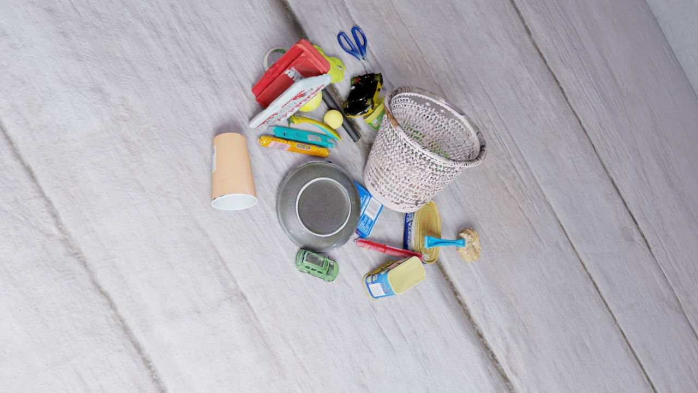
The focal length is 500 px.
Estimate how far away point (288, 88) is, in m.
0.853
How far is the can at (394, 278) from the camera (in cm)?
100.8
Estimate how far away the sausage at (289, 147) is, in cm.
99.5
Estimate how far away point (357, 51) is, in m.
1.170
